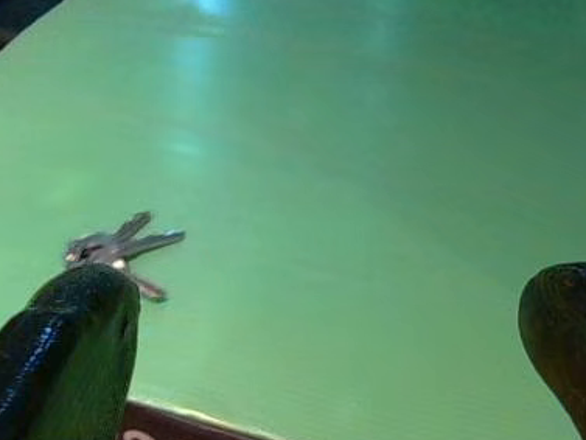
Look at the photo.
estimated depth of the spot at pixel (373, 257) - 0.26m.
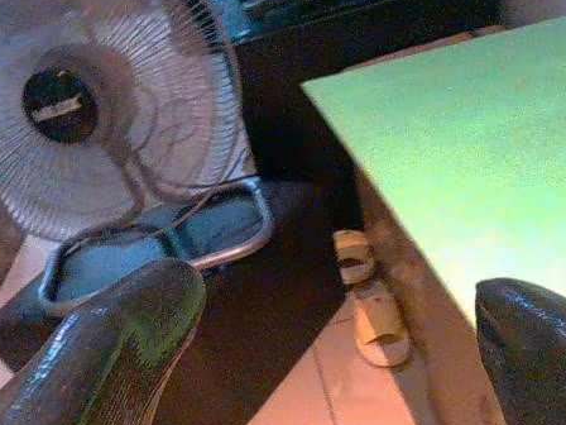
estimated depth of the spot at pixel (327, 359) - 0.93m.
